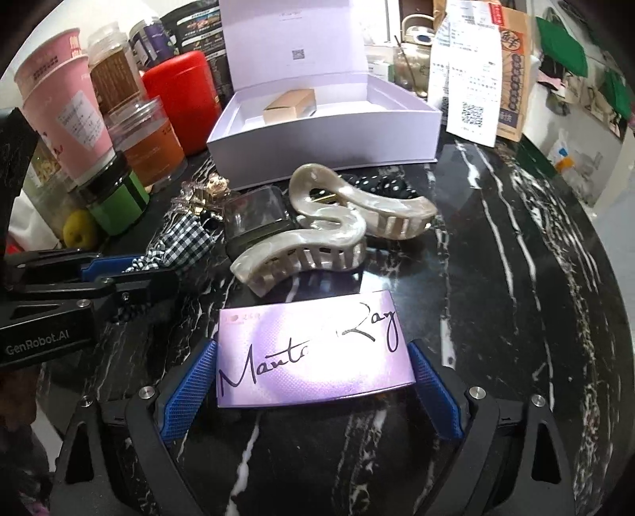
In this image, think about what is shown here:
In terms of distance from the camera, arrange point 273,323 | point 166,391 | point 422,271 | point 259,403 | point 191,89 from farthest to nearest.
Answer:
point 191,89 > point 422,271 > point 273,323 > point 259,403 > point 166,391

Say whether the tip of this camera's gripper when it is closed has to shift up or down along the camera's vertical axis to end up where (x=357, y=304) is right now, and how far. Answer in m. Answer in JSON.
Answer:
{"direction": "up", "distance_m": 0.021}

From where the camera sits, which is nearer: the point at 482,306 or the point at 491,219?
the point at 482,306

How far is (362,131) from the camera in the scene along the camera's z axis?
187 mm

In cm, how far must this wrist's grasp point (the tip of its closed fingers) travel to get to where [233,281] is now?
6.9

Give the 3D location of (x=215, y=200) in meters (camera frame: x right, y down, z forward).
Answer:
(-0.080, -0.058, 0.184)

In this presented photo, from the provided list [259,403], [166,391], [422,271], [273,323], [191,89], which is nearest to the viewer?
[166,391]

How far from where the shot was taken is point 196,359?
3.46 inches

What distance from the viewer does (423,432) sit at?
9.3 centimetres

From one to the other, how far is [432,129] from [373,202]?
13.5 cm

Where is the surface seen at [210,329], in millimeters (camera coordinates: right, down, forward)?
(-64, 37, 141)

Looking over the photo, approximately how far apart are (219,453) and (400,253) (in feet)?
0.54

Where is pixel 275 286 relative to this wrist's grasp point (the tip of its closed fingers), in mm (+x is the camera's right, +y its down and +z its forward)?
(-25, -27, 24)

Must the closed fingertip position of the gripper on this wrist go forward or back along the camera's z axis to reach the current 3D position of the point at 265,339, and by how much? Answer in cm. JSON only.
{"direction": "back", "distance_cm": 2.2}

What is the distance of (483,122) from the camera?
8.62 inches

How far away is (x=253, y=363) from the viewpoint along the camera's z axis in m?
0.10

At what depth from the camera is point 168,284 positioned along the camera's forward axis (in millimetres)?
127

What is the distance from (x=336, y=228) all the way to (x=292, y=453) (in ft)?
0.40

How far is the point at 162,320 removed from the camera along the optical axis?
5.82 inches

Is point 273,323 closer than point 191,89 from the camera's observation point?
Yes

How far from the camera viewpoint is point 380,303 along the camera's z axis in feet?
0.38

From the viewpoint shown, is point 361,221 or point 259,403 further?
point 361,221

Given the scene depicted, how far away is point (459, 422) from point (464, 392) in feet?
0.04

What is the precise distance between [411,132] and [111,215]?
0.32 m

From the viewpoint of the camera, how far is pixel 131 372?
12.6cm

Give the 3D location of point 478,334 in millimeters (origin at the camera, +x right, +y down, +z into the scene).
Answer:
(98, 38, 117)

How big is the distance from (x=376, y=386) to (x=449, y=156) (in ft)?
0.84
